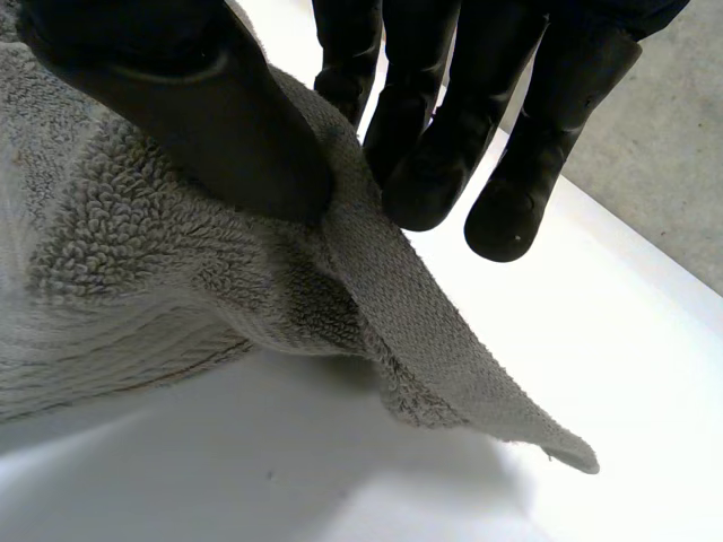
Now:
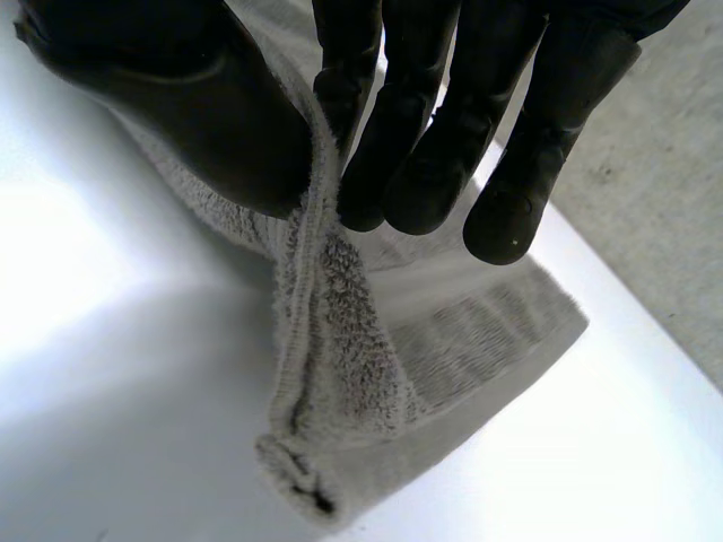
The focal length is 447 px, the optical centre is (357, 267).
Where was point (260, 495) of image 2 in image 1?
[380, 428]
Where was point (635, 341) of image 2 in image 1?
[637, 261]
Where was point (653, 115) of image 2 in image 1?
hidden
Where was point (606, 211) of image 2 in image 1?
[583, 149]
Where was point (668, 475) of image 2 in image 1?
[697, 368]
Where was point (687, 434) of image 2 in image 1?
[702, 332]
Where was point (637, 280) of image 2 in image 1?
[625, 208]
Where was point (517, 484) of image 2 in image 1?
[580, 391]
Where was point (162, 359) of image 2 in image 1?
hidden
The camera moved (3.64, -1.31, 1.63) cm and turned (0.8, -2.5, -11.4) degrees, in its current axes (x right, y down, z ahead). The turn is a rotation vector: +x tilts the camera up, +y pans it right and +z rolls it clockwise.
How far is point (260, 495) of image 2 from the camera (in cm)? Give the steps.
Same point in image 1: (380, 428)
Lens distortion: small
With the camera's turn undone = (380, 428) rotated by (-0.8, 2.5, 11.4) degrees = (366, 439)
Shift in x = 366 - 260 = 106 px
Pixels from centre = 366 - 357 = 9 px
Depth = (focal length * move right - pixels from centre * move ahead) / shift = (447 * 3.64 - 9 * 1.63) / 106 = (1627.08 - 14.67) / 106 = 1612.41 / 106 = 15.2 cm
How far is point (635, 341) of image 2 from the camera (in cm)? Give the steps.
Same point in image 1: (637, 261)
Lens distortion: small
With the camera's turn undone = (637, 261) rotated by (-0.8, 2.5, 11.4) degrees = (660, 326)
Shift in x = 660 - 635 = 25 px
Pixels from centre = 660 - 357 = 303 px
Depth = (focal length * move right - pixels from centre * move ahead) / shift = (447 * 3.64 - 303 * 1.63) / 25 = (1627.08 - 493.89) / 25 = 1133.19 / 25 = 45.3 cm
